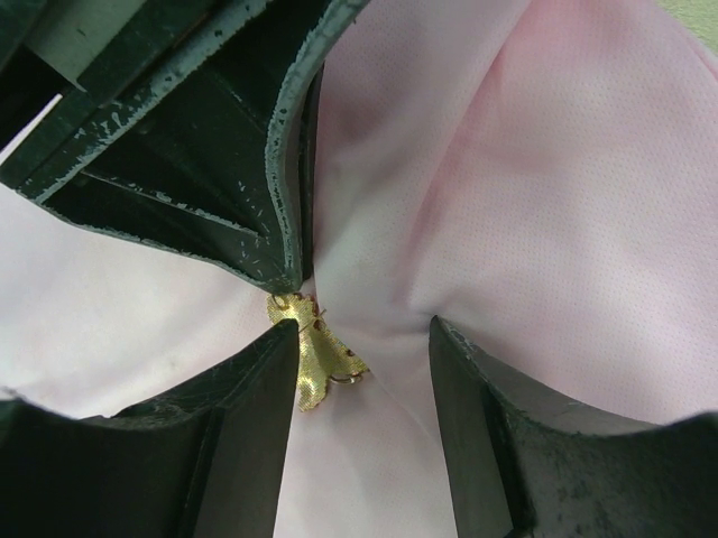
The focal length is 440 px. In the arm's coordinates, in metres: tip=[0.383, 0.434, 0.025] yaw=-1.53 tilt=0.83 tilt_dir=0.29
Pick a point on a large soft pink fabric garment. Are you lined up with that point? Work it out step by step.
Large soft pink fabric garment: at (517, 159)
Going straight down, the gripper lands at: (366, 326)
Gap right in the picture ≈ 0.048 m
Gap up in the picture ≈ 0.055 m
Picture right, in the arm's axes = (cos(yaw), sin(yaw)) = (cos(-1.53), sin(-1.53)) = (0.041, -0.999)
Picture up, in the arm's axes = (-sin(yaw), cos(yaw)) = (0.999, 0.041)
Move = gap right × picture right + gap up × picture up = 0.048 × (0.041, -0.999) + 0.055 × (0.999, 0.041) = (0.057, -0.046) m
Goal = tip + move = (0.383, 0.434) + (0.057, -0.046) = (0.440, 0.388) m
Length of the move = √(0.057² + (-0.046)²) = 0.073 m
Lined up (within 0.02 m)? 0.073 ≥ 0.02, so no
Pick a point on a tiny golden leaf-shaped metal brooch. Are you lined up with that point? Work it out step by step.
Tiny golden leaf-shaped metal brooch: at (328, 359)
Going straight down, the gripper lands at: (366, 326)
Gap right in the picture ≈ -0.016 m
Gap up in the picture ≈ -0.013 m
Picture right, in the arm's axes = (cos(yaw), sin(yaw)) = (cos(-1.53), sin(-1.53)) = (0.041, -0.999)
Picture up, in the arm's axes = (-sin(yaw), cos(yaw)) = (0.999, 0.041)
Move = gap right × picture right + gap up × picture up = -0.016 × (0.041, -0.999) + (-0.013) × (0.999, 0.041) = (-0.014, 0.015) m
Goal = tip + move = (0.383, 0.434) + (-0.014, 0.015) = (0.369, 0.449) m
Length of the move = √((-0.014)² + 0.015²) = 0.021 m
Lined up (within 0.02 m)? 0.021 ≥ 0.02, so no
